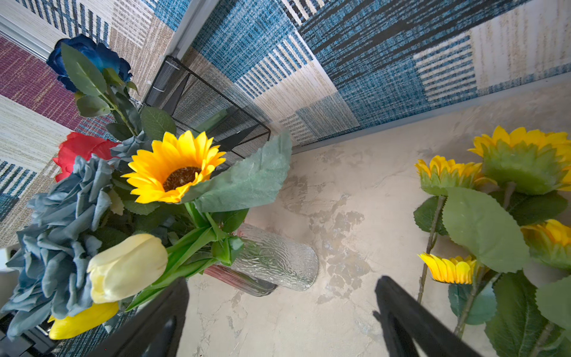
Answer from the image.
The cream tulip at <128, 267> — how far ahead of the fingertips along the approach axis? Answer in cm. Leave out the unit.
2.9

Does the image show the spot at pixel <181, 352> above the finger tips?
no

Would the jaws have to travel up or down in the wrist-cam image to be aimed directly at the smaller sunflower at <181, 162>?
up

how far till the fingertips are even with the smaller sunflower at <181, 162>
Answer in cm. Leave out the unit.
9.2

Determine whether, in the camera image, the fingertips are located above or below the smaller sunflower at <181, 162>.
below

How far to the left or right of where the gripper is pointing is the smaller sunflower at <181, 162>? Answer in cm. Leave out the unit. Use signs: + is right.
-8.6

